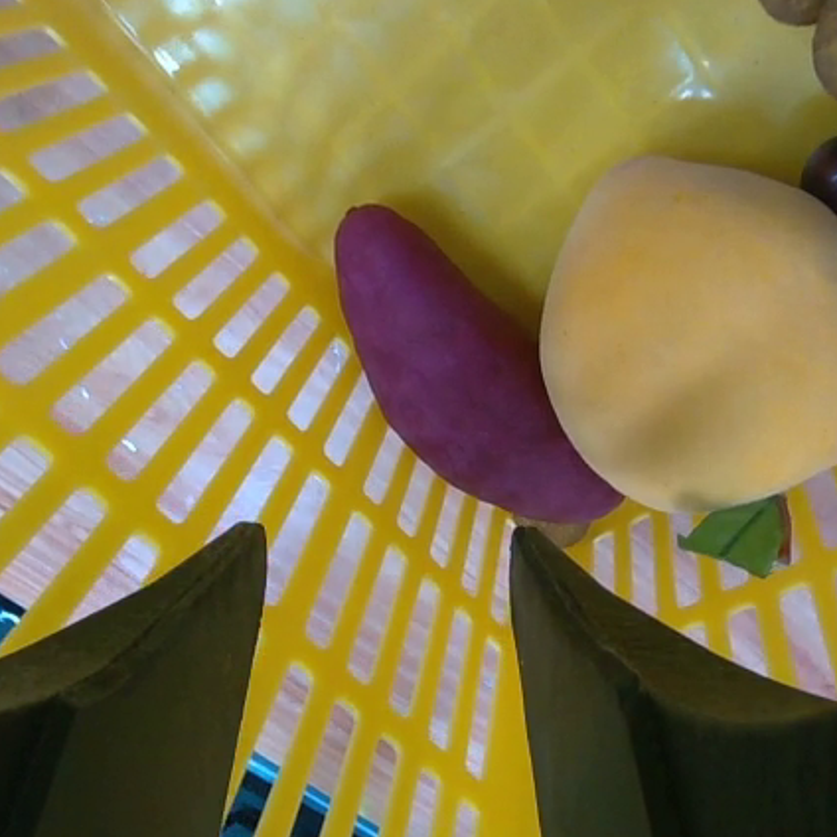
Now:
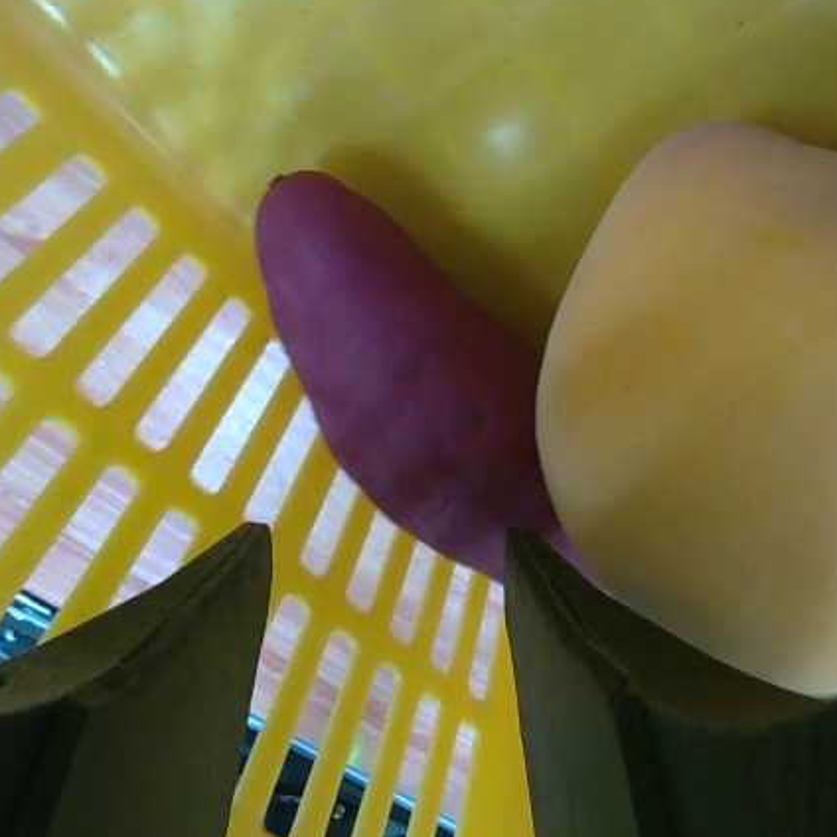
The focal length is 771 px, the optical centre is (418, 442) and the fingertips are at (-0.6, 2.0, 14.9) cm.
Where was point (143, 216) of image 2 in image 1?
[248, 242]
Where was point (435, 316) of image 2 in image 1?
[463, 299]
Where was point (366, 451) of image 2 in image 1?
[415, 399]
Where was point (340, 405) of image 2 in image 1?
[395, 366]
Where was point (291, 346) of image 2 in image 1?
[358, 327]
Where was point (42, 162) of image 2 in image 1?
[182, 205]
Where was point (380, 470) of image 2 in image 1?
[426, 414]
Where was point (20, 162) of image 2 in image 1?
[166, 205]
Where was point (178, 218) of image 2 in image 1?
[273, 245]
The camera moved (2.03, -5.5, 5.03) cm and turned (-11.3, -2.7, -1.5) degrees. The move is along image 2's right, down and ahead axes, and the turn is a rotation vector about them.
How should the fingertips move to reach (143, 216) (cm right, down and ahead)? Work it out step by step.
Same point in image 1: (248, 242)
Lens distortion: small
Without the rotation = (248, 242) rotated by (11.3, 2.7, 1.5) degrees = (282, 67)
Shift in y = 67 − 216 = -149 px
Pixels from centre = 67 − 442 = -375 px
Depth = (focal length × move down − pixels from centre × move ahead) ÷ shift = (771 × (-5.5) − (-375) × 5.03) ÷ (-149) = (-4240.5 − (-1886.25)) ÷ (-149) = -2354.25 ÷ (-149) = 15.8 cm
Right of the camera = (x − centre x) × depth ÷ focal length = (143 − 418) × 15.8 ÷ 771 = -5.6 cm
Down from the camera = (y − centre y) × depth ÷ focal length = (216 − 442) × 15.8 ÷ 771 = -4.6 cm
Offset = (right, down, depth) − fingertips = (-5.6, -4.6, 15.8) − (-0.6, 2.0, 14.9) = (-5.0, -6.6, 0.9) cm
Between the fingers? no
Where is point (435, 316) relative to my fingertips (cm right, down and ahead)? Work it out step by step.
Same point in image 1: (463, 299)
Lens distortion: small
Without the rotation = (463, 299) rotated by (11.3, 2.7, 1.5) degrees = (509, 134)
Shift in y = 134 − 316 = -182 px
Pixels from centre = 134 − 442 = -308 px
Depth = (focal length × move down − pixels from centre × move ahead) ÷ shift = (771 × (-5.5) − (-308) × 5.03) ÷ (-182) = (-4240.5 − (-1549.24)) ÷ (-182) = -2691.26 ÷ (-182) = 14.8 cm
Right of the camera = (x − centre x) × depth ÷ focal length = (435 − 418) × 14.8 ÷ 771 = 0.3 cm
Down from the camera = (y − centre y) × depth ÷ focal length = (316 − 442) × 14.8 ÷ 771 = -2.4 cm
Offset = (right, down, depth) − fingertips = (0.3, -2.4, 14.8) − (-0.6, 2.0, 14.9) = (0.9, -4.4, -0.1) cm
Between the fingers? no
